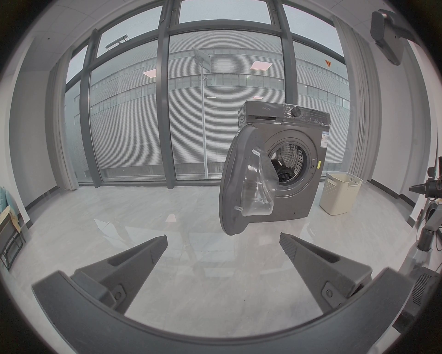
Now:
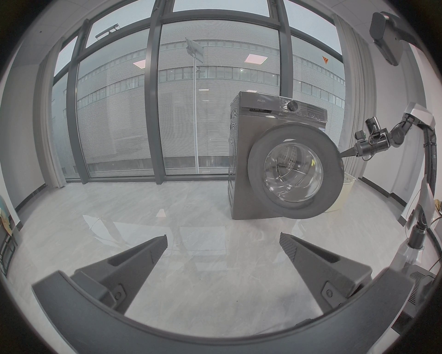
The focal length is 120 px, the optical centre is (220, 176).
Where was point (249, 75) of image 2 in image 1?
[256, 81]
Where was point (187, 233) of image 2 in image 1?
[197, 235]
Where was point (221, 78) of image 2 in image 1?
[228, 86]
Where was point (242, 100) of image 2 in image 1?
[248, 109]
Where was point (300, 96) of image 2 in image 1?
[306, 100]
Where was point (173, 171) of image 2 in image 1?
[184, 176]
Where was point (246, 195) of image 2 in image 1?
hidden
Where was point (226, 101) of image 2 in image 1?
[233, 108]
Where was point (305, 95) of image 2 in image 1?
[311, 98]
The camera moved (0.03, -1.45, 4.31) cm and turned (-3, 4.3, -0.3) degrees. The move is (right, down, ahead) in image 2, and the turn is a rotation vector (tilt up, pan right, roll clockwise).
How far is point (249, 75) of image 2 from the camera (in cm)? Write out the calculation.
In image 1: (256, 81)
Lens distortion: too large to triangulate
Estimated depth ≈ 104.3 cm
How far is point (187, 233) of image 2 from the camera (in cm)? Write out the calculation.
In image 1: (197, 235)
Lens distortion: too large to triangulate
Estimated depth ≈ 73.8 cm
